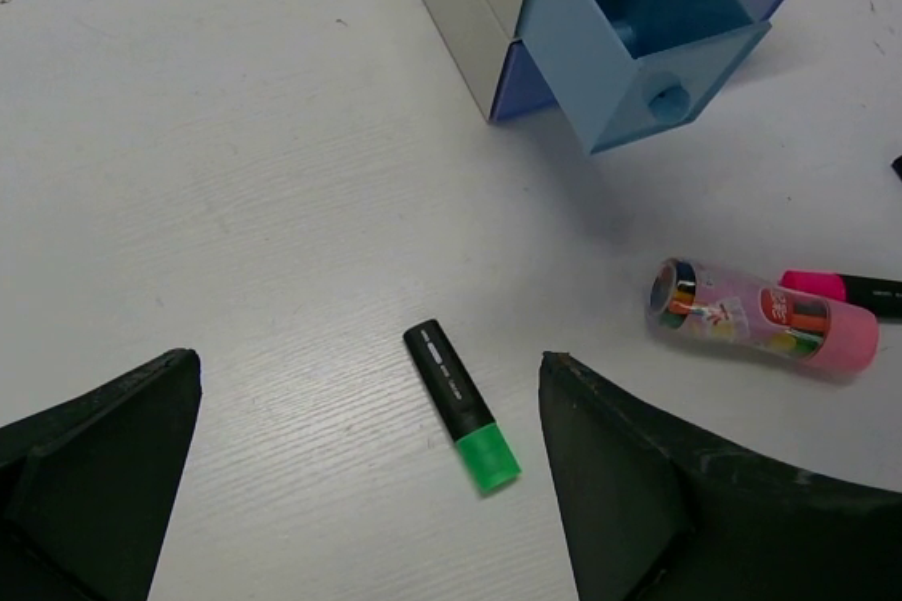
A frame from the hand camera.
How far forward, along the gripper's axis, is the green-capped marker from the tips of the jaws?
The green-capped marker: 90 mm.
left or right for the light blue drawer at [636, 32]
Hmm, right.
What's the approach distance from the fingertips to the light blue drawer?
Looks like 283 mm.
